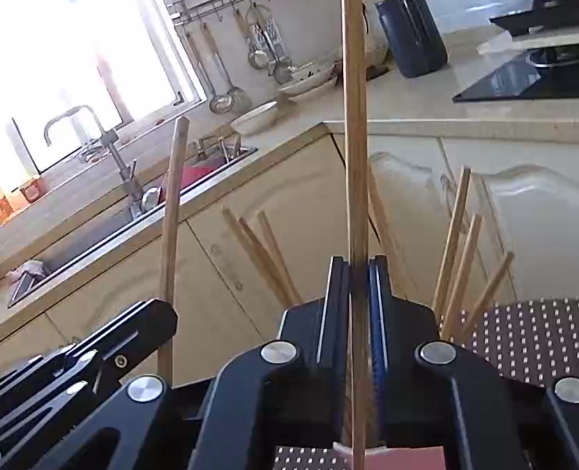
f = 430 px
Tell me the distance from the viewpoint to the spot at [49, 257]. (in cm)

135.8 centimetres.

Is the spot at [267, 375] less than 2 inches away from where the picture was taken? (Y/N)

N.

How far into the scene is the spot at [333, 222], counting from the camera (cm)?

116.1 centimetres.

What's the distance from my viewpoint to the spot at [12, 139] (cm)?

134.9 centimetres.

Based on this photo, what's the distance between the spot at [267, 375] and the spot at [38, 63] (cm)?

169.5 centimetres.

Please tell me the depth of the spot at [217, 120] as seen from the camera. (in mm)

1530 millimetres.

